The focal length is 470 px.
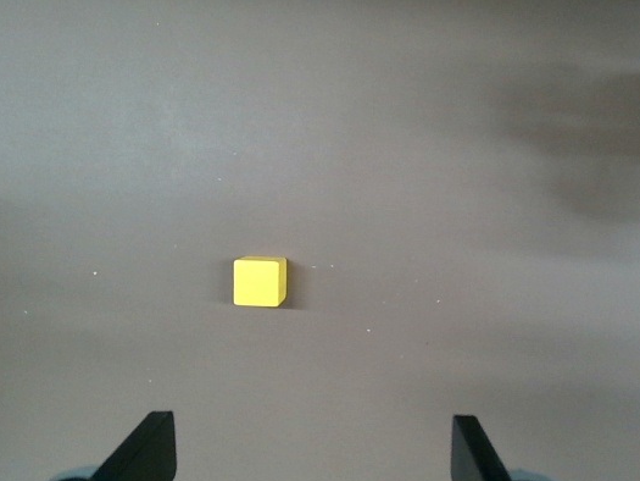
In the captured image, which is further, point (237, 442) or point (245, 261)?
point (237, 442)

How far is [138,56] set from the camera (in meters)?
0.560

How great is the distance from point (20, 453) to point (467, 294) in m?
0.593

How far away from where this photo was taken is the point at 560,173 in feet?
1.710

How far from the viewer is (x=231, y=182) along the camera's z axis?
559 mm

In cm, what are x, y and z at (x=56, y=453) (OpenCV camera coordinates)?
(-33.2, 26.9, 60.4)

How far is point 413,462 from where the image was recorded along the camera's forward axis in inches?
22.05

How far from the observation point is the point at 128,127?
22.31 inches

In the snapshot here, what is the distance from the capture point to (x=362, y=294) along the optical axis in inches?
21.77

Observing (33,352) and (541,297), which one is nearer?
(541,297)

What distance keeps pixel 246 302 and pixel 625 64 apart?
0.494m

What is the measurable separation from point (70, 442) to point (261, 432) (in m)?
0.244

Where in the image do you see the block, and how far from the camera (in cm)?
(259, 282), 50.5 cm

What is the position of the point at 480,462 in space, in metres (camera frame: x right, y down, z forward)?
(0.040, 0.056, 0.114)

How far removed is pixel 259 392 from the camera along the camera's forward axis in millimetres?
573

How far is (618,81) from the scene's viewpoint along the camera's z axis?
1.669 feet

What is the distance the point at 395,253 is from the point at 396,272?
2.3cm

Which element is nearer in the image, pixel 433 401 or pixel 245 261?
pixel 245 261
